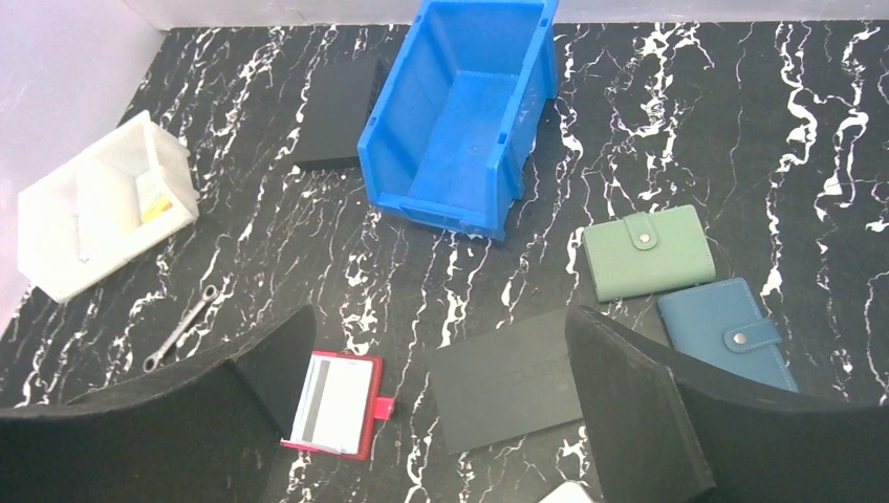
**Question:** Toward which side of the image, left or right, must the green wallet located at (649, 257) move to be horizontally centred?
**Answer:** left

**Question:** Reply with right or left: which side of the green wallet located at (649, 257) is the small wrench located at (211, 292) on in the image?
**Answer:** left

**Question:** Taking the small wrench located at (211, 292) as the reference point, is the blue wallet located at (720, 330) to the right or to the left in the picture?
**Answer:** right

**Question:** Is the width of the green wallet located at (649, 257) shorter than 26 cm? Answer yes or no.
**Answer:** yes

**Question:** If the robot picked up the small wrench located at (211, 292) and carried it to the blue wallet located at (720, 330), would that object end up farther from the camera or closer to it than where it started?
**Answer:** closer

